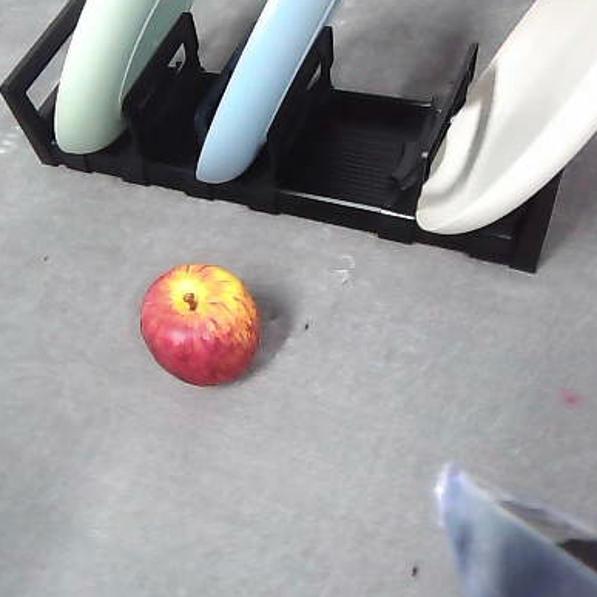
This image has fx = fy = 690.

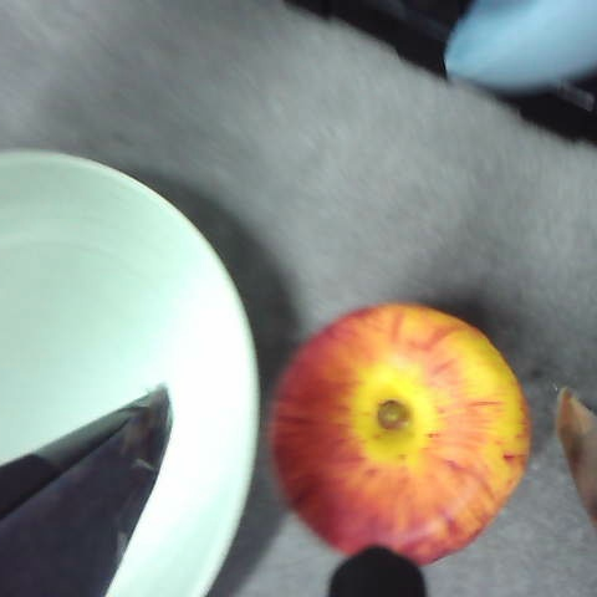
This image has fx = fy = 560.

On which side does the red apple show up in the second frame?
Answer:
Right.
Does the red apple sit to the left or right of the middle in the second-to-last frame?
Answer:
Left.
